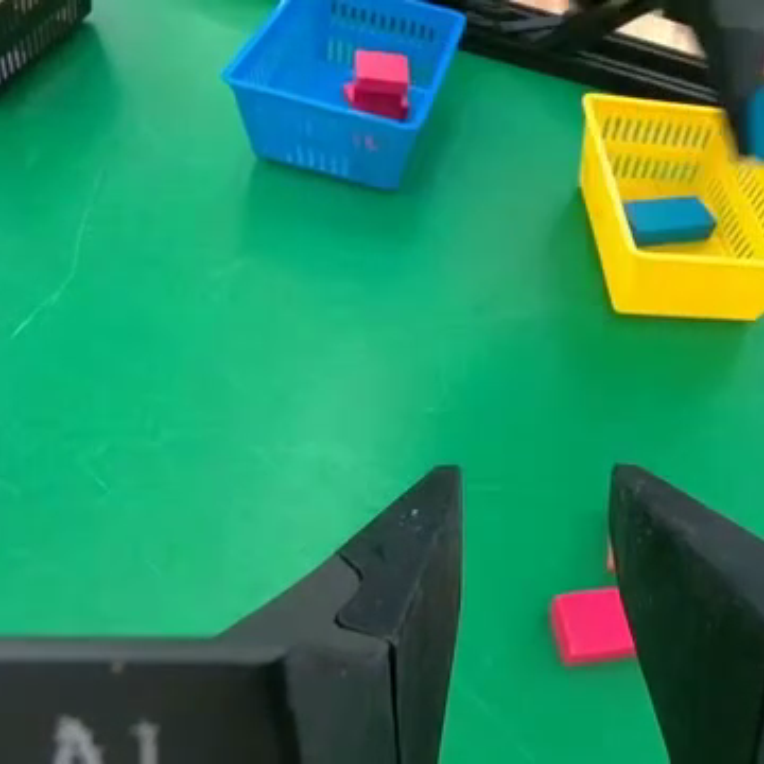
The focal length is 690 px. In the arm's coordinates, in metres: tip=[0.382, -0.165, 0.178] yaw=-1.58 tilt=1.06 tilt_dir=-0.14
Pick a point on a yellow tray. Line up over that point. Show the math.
Yellow tray: pixel (701, 213)
Spot straight below the gripper: (389, 759)
Gap right in the picture ≈ 0.175 m
Gap up in the picture ≈ 0.324 m
Picture right, in the arm's axes = (cos(yaw), sin(yaw)) = (cos(-1.58), sin(-1.58)) = (-0.009, -1.000)
Picture up, in the arm's axes = (-sin(yaw), cos(yaw)) = (1.000, -0.009)
Move = gap right × picture right + gap up × picture up = 0.175 × (-0.009, -1.000) + 0.324 × (1.000, -0.009) = (0.322, -0.178) m
Target = tip + move = (0.382, -0.165) + (0.322, -0.178) = (0.704, -0.343) m
Distance to move = √(0.322² + (-0.178)²) = 0.368 m
Lined up before the move (within 0.02 m)? 0.368 ≥ 0.02, so no
